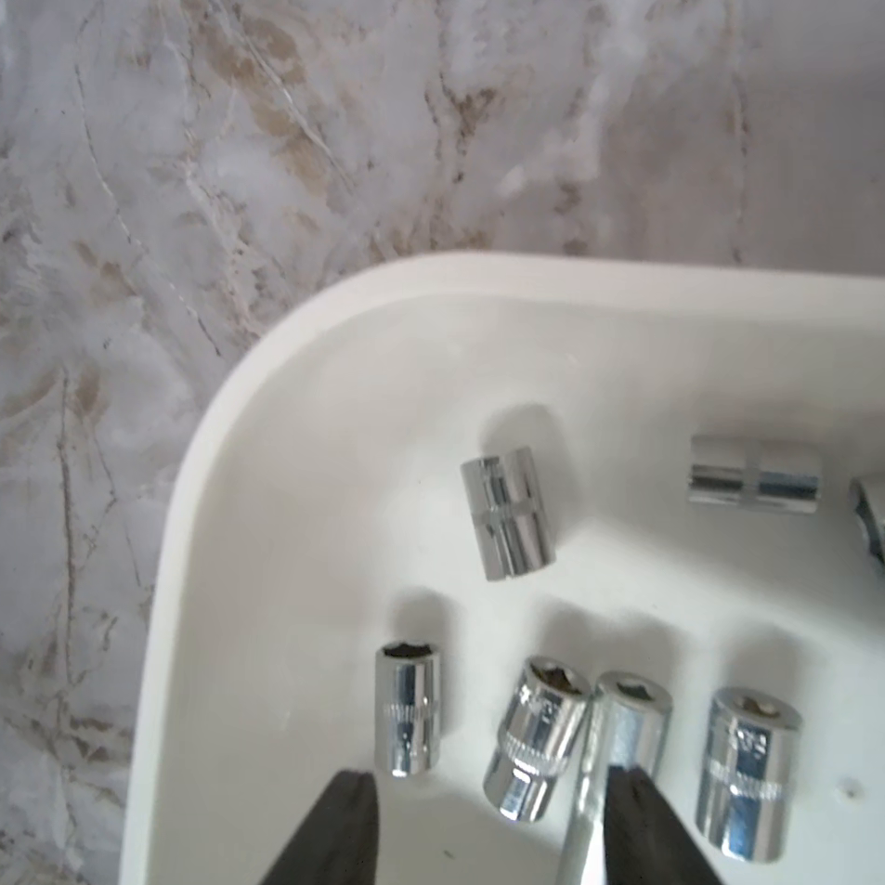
How wide must the gripper open to fit around the chrome socket at (x=546, y=710)?
-> 1.7 cm
I'd like the real length of the chrome socket at (x=546, y=710), please.
[a] 3.6 cm [b] 5.8 cm
-> [a]
